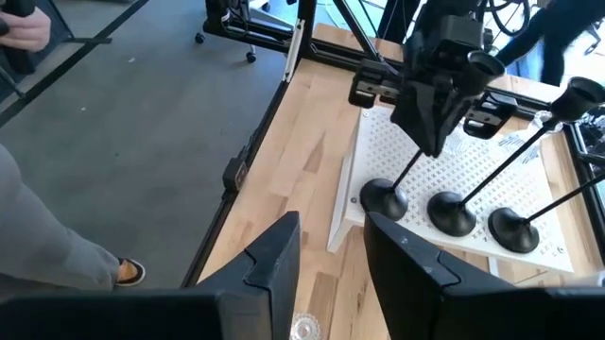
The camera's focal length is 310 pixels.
<question>Work out how far left or right the black candle stick holder at 452,217 is from the claw. A rough figure will do.</question>
<answer>186 millimeters to the right.</answer>
<question>How far must you still advance to be level with the black candle stick holder at 452,217? A rough figure will do.</question>
<answer>Approx. 273 millimeters.</answer>
